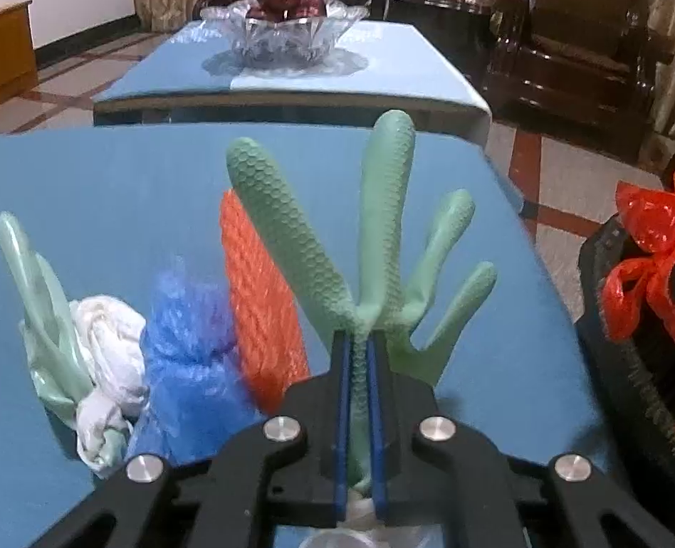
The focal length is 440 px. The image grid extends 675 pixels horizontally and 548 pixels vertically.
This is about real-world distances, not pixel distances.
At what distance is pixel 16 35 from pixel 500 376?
3061 millimetres

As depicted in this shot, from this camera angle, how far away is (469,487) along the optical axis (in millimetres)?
62

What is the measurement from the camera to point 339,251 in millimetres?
306

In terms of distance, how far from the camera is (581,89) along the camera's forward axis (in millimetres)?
1541

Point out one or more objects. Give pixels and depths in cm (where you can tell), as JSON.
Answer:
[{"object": "crumpled blue bag", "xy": [188, 349], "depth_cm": 15.0}, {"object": "green glove", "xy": [391, 264], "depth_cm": 12.9}, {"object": "glass fruit bowl", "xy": [284, 33]}, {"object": "white rag", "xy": [110, 342], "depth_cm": 19.3}, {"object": "knotted red bag", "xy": [665, 271], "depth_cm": 13.8}, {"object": "orange mesh sleeve", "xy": [259, 314]}]

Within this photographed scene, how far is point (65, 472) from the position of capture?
173 mm

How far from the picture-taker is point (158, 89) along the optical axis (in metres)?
0.54

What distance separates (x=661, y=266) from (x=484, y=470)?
140 millimetres

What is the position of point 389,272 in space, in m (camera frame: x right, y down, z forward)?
(0.015, 0.000, 0.128)

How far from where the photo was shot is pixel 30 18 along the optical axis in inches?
84.53

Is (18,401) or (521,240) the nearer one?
(18,401)

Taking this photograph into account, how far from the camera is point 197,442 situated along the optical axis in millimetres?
145

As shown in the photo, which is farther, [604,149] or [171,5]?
[171,5]

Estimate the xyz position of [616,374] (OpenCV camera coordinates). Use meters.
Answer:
(0.149, 0.058, 0.198)

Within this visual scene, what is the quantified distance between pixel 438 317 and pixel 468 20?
6.557 feet

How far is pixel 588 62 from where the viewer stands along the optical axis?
4.906ft

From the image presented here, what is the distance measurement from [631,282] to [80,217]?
388 millimetres

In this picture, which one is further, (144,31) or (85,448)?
(144,31)
